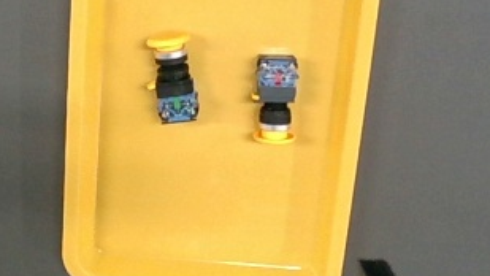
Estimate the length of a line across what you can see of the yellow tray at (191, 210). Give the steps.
True size ~ 26.1 cm
Edge pixels: (69, 109), (358, 135)
Size in the image = sqrt((358 - 69)**2 + (135 - 109)**2) = 290 px
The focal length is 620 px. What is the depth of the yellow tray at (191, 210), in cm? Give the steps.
Distance = focal length * true size / size in the image = 620 * 26.1 / 290 = 55.8 cm
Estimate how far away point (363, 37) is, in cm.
53.6
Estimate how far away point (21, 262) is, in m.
0.613
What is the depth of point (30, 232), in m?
0.606
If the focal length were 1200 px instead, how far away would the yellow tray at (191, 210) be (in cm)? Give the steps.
Distance = focal length * true size / size in the image = 1200 * 26.1 / 290 = 108.0 cm
